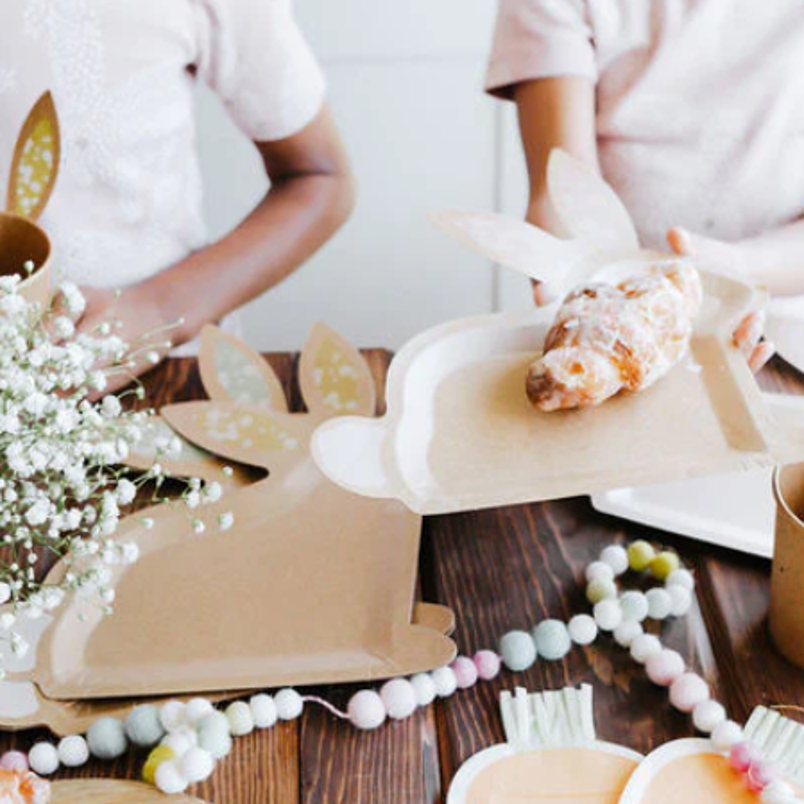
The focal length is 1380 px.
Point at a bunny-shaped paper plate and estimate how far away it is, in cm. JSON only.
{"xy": [527, 444], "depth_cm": 61.0}
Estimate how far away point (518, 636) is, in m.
0.632
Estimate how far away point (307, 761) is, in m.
0.600
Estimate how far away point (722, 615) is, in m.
0.662
